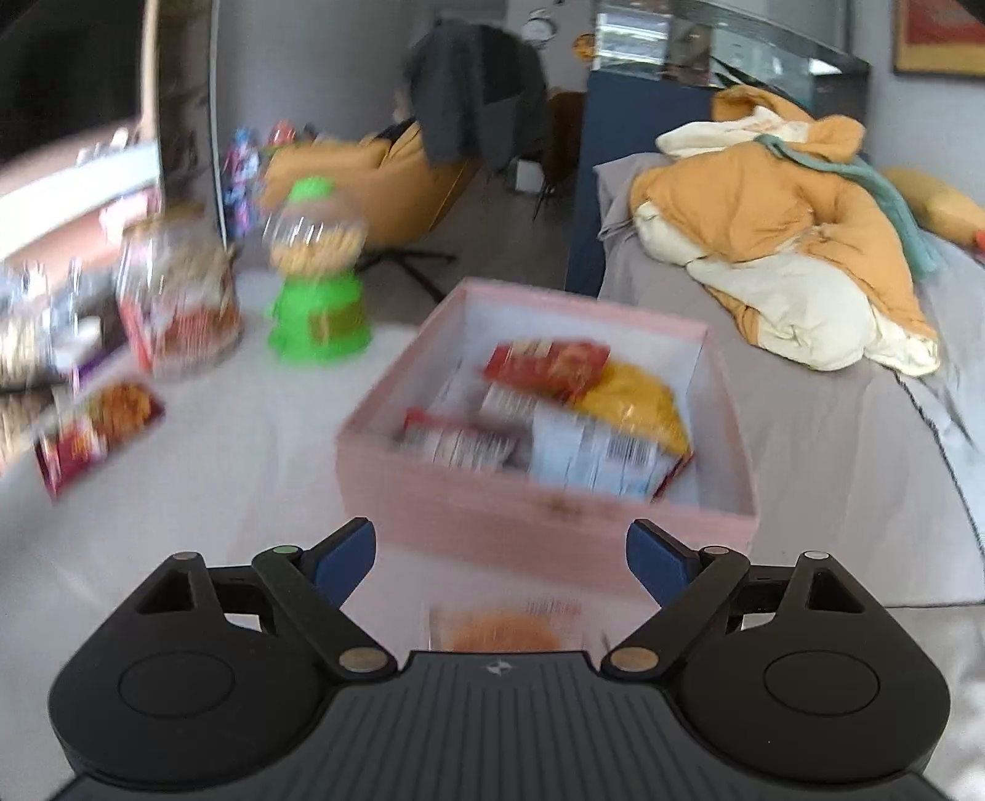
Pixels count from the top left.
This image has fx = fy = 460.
Operator: Could a hand that only just wraps around the pink box at <508, 521> manage to wrap around the red snack pouch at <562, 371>?
Robot: Yes.
Operator: After setting the jaws for the pink box at <508, 521> and then reaching for the red snack pouch, is the jaw gap too wide or too narrow?
Robot: Too wide.
